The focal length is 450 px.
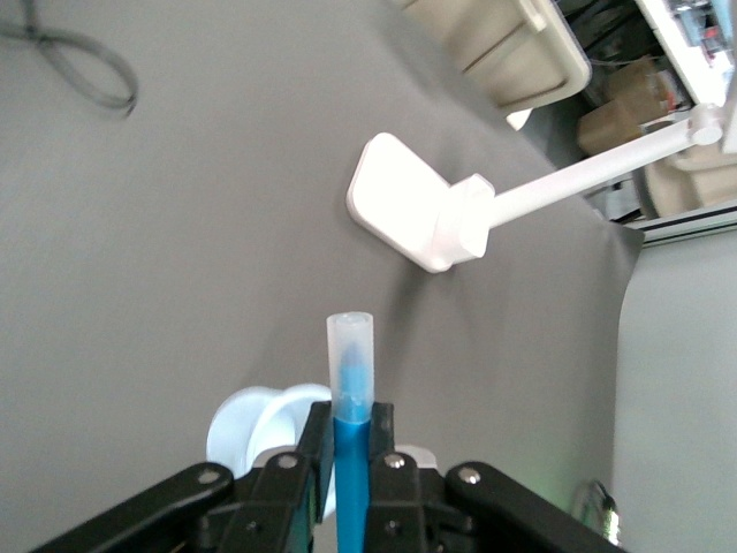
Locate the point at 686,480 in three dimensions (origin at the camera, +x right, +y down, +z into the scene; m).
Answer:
(0.501, 0.322, 0.702)

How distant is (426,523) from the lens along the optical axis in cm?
10.7

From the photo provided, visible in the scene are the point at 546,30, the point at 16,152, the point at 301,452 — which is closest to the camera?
the point at 301,452

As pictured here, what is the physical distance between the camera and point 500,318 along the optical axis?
649 millimetres

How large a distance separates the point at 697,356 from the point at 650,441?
0.560 ft

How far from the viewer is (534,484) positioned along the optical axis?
631 mm

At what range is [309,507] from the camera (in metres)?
0.119

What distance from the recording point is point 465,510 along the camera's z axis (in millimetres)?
103

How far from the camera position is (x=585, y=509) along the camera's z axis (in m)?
0.703

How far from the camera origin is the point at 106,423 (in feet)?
1.060

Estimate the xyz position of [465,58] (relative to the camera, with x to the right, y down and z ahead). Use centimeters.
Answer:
(17.1, -39.9, 80.3)

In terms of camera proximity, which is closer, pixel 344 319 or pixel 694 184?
pixel 344 319

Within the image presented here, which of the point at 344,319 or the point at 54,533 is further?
the point at 54,533

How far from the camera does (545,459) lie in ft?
2.157

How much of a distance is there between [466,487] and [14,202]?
1.183 ft

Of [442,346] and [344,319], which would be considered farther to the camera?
[442,346]

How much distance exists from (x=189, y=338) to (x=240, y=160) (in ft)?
0.578

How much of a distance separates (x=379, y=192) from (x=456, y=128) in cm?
22.5

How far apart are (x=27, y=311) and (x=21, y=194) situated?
0.279 ft

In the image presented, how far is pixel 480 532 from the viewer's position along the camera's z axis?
101 millimetres

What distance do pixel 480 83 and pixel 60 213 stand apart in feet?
2.489

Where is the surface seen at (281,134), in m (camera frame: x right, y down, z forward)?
(-0.094, -0.151, 0.466)

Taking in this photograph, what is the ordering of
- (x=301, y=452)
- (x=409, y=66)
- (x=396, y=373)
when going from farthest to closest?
(x=409, y=66) → (x=396, y=373) → (x=301, y=452)
